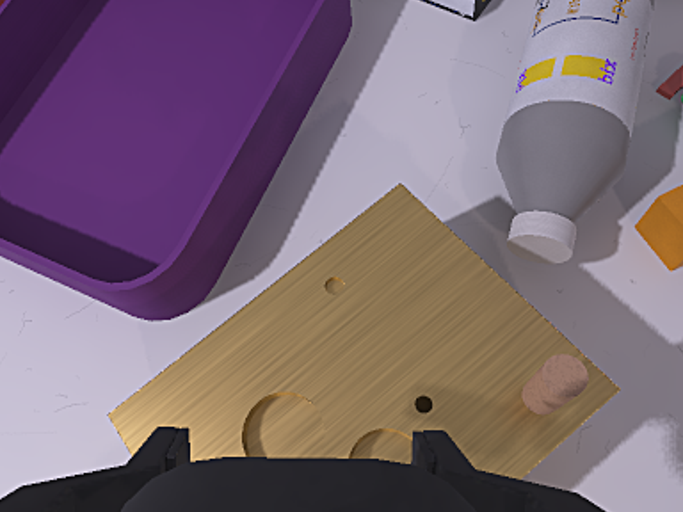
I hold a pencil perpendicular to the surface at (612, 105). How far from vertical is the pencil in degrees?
31 degrees.
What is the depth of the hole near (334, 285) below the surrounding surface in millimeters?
4 millimeters.
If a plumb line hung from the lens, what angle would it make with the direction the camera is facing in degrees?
24 degrees.
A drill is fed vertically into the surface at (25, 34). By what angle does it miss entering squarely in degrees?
90 degrees.
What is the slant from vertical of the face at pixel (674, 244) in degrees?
0 degrees.
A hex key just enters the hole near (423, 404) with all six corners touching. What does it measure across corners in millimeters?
7 millimeters.
